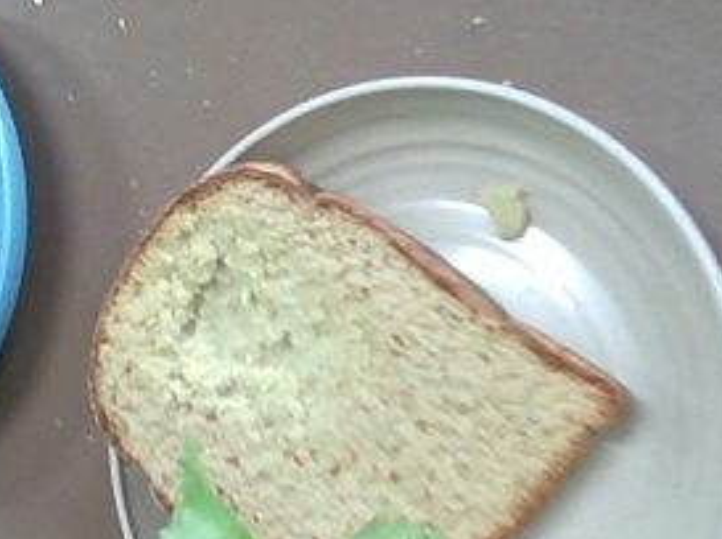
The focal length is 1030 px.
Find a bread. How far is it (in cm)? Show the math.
Location: (345, 384)
Edges: (128, 259), (517, 533)
Apparent span = √((517 − 128)² + (533 − 259)²) = 476 px
True span ≈ 14.1 cm
Distance = focal length × true span ÷ apparent span = 1030 × 14.1 ÷ 476 = 30.5 cm
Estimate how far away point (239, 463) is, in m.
0.31
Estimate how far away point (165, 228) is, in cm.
30.6
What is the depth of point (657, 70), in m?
0.28
